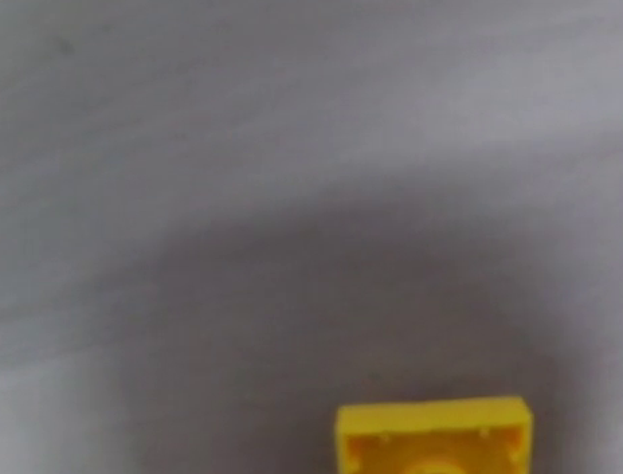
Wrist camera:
The z-distance from the camera to the point at column 50, row 147 is 3.9 inches.
Looking through the camera, the point at column 265, row 437 is about 3.9 inches away.
Seen from the camera, the point at column 564, row 6 lies at a depth of 3.3 inches.
Looking through the camera, the point at column 549, row 191 is about 3.5 inches away.
Along the camera's viewing axis, the point at column 108, row 414 is 4.1 inches out.
The camera sees the point at column 377, row 433 at a depth of 3.3 inches.
